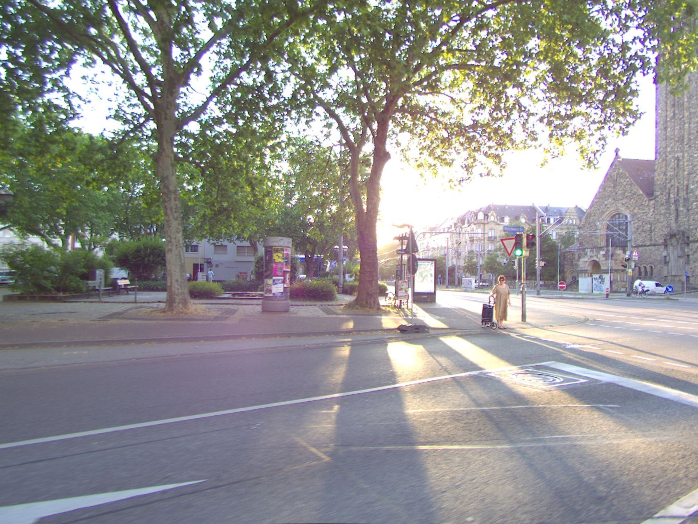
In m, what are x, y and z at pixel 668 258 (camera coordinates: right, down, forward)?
(43.11, -0.40, 60.84)

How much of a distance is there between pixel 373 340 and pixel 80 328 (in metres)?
7.29

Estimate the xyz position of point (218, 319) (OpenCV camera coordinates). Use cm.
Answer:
(-392, 164, 1263)

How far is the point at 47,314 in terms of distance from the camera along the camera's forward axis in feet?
42.0

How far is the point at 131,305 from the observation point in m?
15.6

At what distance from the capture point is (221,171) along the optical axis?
776 inches

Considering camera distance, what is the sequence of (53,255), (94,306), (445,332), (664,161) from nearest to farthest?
(445,332) → (94,306) → (53,255) → (664,161)

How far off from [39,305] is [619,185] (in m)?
77.7

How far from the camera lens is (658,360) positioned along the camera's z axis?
25.8ft

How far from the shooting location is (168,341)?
9520 mm

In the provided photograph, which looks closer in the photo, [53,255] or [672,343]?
[672,343]

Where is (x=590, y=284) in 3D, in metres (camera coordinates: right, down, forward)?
(26.73, 2.42, 49.27)

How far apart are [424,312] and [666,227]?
60551 millimetres

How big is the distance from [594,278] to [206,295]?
4360cm

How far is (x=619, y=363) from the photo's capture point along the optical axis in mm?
7457

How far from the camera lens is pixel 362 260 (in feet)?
59.7

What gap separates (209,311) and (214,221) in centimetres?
973

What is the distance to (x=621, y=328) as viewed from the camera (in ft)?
42.6

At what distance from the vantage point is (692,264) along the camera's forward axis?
191ft

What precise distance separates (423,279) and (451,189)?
5775 millimetres

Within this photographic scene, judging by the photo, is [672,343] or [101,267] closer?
[672,343]

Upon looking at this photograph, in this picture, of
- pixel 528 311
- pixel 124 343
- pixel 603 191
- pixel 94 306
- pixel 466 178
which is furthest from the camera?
pixel 603 191

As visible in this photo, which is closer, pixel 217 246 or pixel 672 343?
pixel 672 343
